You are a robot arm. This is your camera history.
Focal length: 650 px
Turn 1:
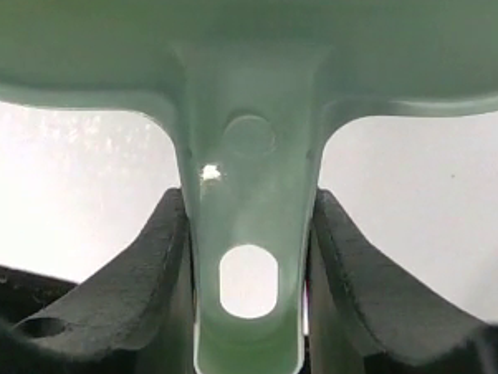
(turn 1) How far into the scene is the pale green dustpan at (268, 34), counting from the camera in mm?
Approximately 116 mm.

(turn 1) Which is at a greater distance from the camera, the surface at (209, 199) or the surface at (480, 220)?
The surface at (480, 220).

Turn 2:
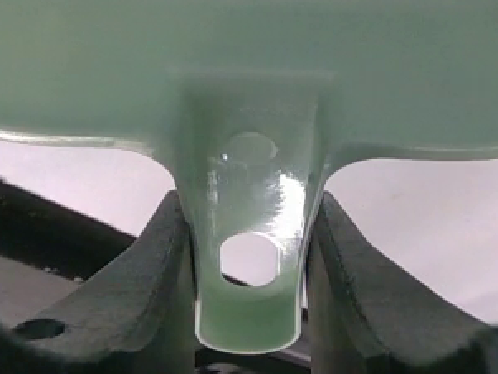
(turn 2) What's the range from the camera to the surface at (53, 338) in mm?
Approximately 71 mm.

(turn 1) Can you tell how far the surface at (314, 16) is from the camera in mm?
Approximately 120 mm.

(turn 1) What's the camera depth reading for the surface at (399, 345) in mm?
Approximately 67 mm.

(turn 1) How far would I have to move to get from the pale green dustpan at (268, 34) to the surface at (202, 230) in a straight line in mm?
Approximately 38 mm.

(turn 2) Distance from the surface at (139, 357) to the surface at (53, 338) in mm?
Approximately 9 mm.

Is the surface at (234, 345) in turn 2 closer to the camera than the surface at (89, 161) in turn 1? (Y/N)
Y.

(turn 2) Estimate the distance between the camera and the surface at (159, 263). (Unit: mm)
Approximately 100 mm.

